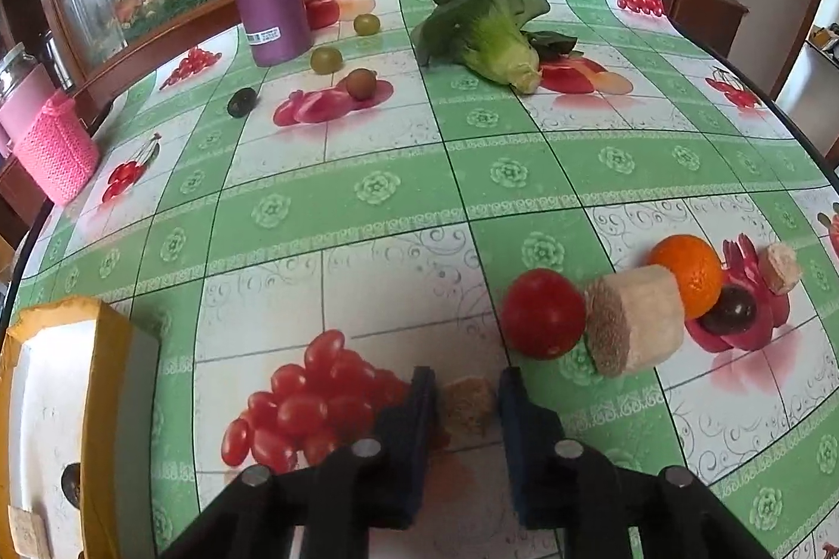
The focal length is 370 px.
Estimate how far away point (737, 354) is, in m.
0.13
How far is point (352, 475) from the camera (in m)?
0.07
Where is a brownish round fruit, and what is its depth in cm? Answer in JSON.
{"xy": [359, 84], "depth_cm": 20.7}
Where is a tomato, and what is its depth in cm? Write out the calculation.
Position in the image: (542, 310)
Endpoints: (523, 354), (562, 276)
Span in the image = √((562 - 523)² + (354 - 276)²) = 87 px
Physical span ≈ 3.0 cm
Distance from the camera = focal length × physical span / span in the image = 370 × 3.0 / 87 = 12.8 cm
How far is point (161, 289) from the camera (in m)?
0.14
